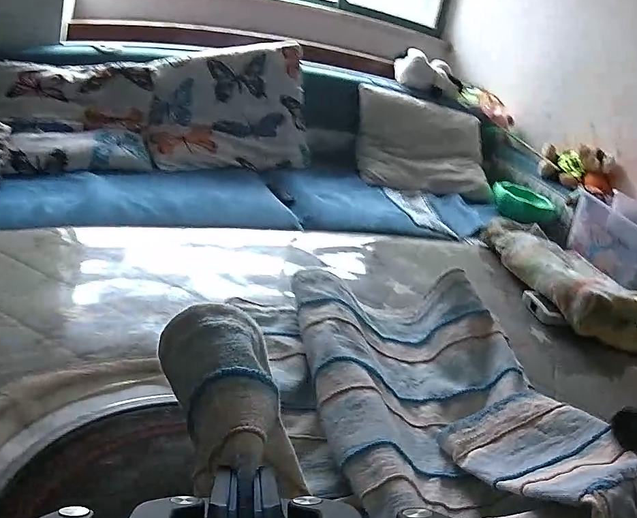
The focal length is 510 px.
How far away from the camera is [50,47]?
63.21 inches

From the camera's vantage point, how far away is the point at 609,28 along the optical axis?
1851 mm

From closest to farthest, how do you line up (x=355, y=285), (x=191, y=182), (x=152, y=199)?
(x=355, y=285)
(x=152, y=199)
(x=191, y=182)

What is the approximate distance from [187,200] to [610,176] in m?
1.732

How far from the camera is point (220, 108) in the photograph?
5.766 ft

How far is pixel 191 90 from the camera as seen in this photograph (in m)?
1.706

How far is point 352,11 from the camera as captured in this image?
2727 mm

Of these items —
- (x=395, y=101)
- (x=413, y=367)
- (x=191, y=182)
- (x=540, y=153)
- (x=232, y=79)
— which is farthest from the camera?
(x=540, y=153)

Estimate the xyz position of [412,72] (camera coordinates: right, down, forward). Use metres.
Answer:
(0.446, -0.867, 2.211)

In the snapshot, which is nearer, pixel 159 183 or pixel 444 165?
pixel 159 183

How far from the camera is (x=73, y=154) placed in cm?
143.6

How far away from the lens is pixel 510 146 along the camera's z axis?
2305 millimetres

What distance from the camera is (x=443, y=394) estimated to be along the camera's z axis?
331mm

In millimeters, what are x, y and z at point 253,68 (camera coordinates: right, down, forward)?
(-218, -711, 1777)

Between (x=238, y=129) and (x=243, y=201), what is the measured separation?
439mm

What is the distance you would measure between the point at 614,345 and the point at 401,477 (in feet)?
1.307

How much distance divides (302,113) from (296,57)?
8.77 inches

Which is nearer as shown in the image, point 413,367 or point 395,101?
point 413,367

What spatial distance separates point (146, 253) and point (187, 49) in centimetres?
174.2

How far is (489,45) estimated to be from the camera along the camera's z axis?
2.596 metres

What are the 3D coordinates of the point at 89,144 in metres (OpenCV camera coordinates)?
(-0.708, -0.392, 1.478)

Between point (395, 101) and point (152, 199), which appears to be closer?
point (152, 199)

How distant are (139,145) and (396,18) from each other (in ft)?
6.433
